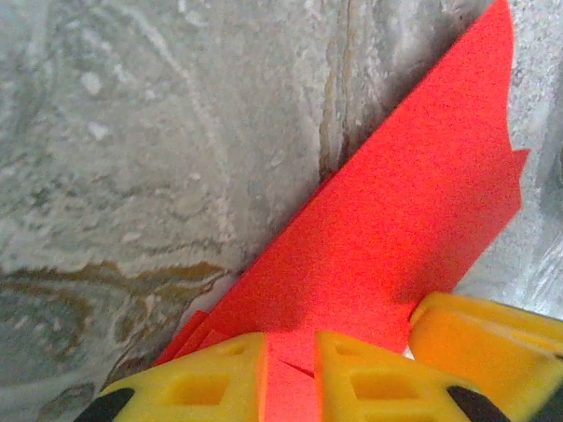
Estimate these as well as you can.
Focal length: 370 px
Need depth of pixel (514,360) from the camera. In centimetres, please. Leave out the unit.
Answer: 8.9
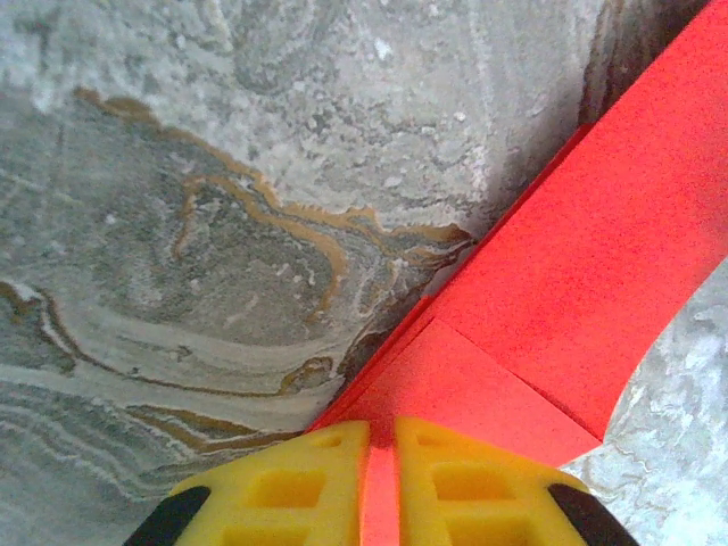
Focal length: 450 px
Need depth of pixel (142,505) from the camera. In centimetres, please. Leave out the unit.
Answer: 7.4
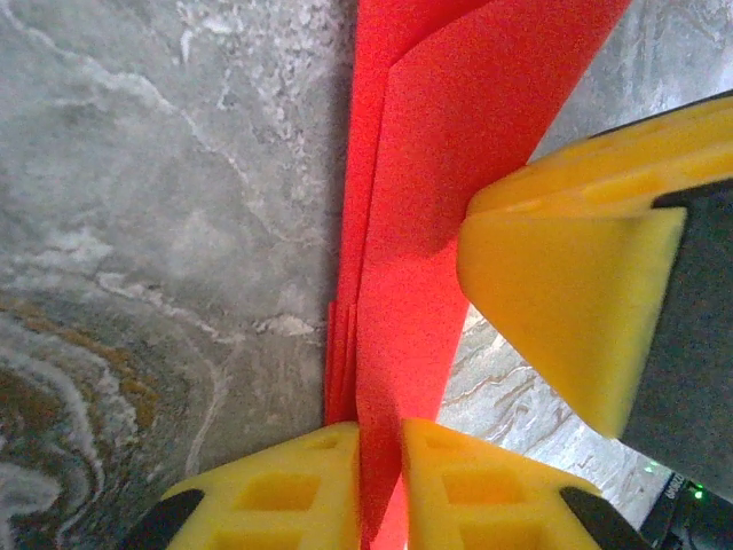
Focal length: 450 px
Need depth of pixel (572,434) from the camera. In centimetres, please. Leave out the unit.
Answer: 17.8
